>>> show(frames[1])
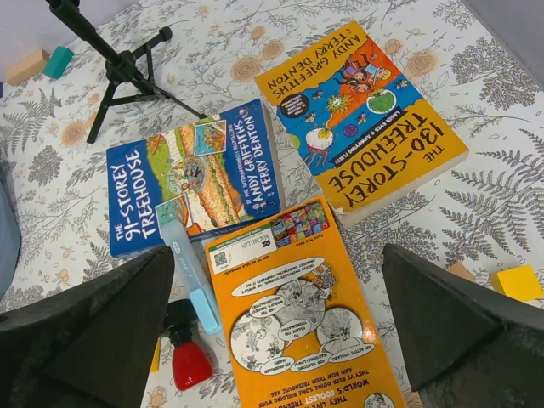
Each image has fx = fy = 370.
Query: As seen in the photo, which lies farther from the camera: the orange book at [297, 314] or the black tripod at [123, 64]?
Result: black tripod
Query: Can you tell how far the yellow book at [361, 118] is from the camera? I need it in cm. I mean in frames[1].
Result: 36.0
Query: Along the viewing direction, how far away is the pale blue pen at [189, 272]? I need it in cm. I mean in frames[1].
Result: 35.6
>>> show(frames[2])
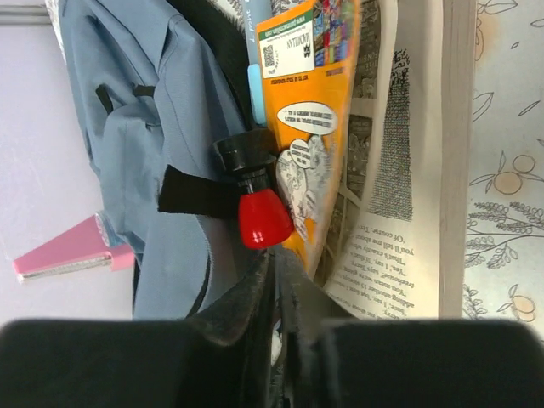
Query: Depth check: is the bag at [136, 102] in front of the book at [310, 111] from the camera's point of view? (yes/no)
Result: No.
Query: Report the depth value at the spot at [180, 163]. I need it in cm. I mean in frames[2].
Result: 26.1
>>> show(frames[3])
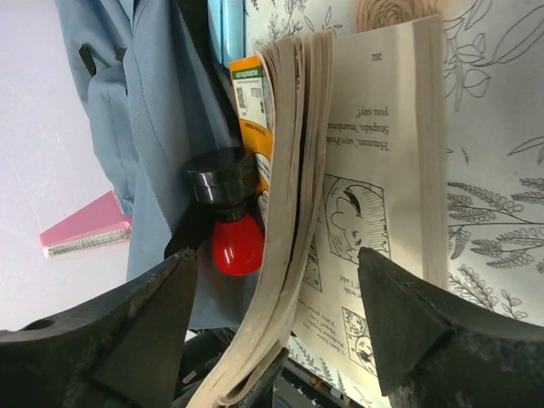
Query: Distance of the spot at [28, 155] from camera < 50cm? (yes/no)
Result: No.
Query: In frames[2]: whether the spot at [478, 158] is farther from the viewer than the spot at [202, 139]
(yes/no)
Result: No.
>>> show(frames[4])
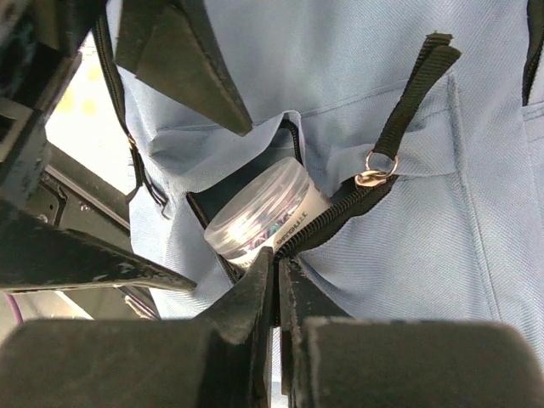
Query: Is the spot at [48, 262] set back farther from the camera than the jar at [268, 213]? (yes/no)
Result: No.
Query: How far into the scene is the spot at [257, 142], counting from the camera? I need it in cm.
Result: 21.5
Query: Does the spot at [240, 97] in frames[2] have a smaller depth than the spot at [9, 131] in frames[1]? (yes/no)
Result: Yes.
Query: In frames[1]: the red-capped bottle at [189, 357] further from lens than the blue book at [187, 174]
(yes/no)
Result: No.
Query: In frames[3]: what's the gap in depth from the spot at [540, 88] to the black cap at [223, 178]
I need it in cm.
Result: 10.1
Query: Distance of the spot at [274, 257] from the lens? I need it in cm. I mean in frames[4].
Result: 13.1
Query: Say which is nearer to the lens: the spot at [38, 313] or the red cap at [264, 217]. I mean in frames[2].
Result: red cap at [264, 217]
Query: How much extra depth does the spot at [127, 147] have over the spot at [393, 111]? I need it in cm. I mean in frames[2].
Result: 18.3
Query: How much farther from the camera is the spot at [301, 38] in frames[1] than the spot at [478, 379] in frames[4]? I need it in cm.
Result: 41.6
